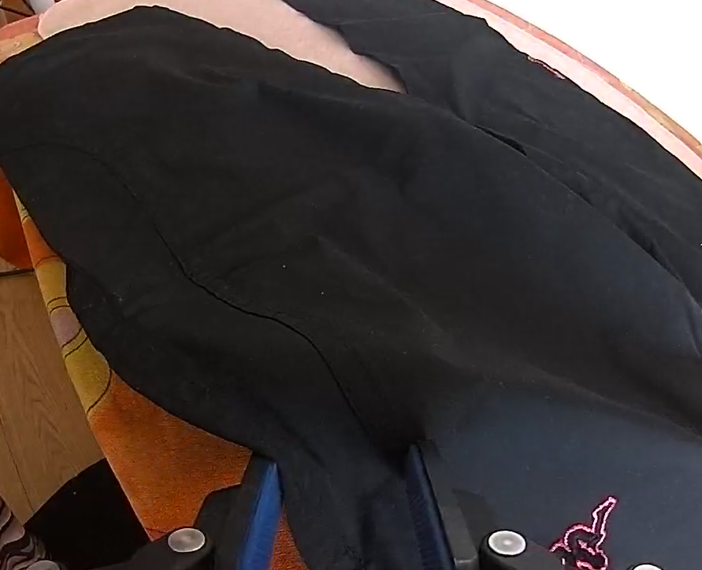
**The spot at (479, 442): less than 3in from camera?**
No.

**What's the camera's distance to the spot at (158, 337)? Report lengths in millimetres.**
Around 145mm.

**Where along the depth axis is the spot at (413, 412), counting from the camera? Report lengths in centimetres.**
I'd estimate 13.5cm.

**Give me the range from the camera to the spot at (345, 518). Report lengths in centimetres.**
Roughly 12.1cm.

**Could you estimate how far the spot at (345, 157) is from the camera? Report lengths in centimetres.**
It's 22.3cm away.

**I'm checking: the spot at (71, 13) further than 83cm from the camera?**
No.

